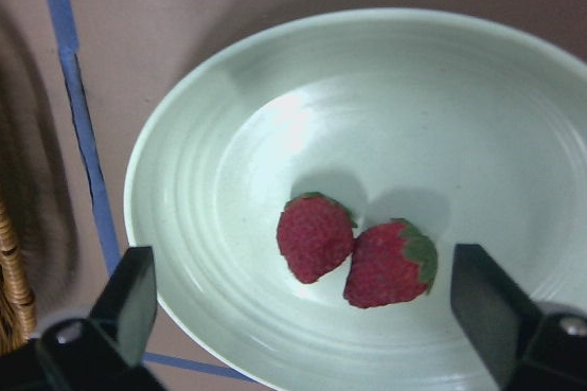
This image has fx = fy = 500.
The strawberry at (393, 266) is roughly 3.0 cm across.
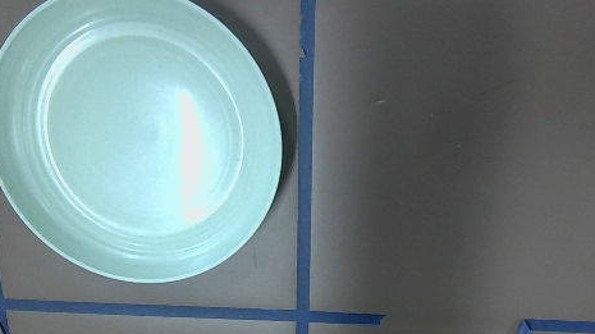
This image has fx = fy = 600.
The plate is roughly 19.6 cm across.
